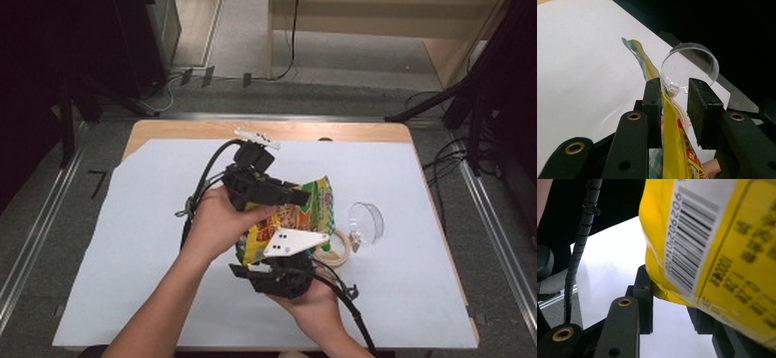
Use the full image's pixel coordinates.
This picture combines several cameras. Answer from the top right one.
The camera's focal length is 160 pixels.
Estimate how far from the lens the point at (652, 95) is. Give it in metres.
About 0.087 metres
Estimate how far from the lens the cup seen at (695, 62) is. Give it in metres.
About 0.223 metres
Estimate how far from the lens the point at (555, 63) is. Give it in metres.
About 0.303 metres
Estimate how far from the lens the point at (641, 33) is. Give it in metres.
About 0.446 metres
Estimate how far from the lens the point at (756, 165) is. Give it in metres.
About 0.049 metres
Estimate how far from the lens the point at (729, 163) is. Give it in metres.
About 0.069 metres
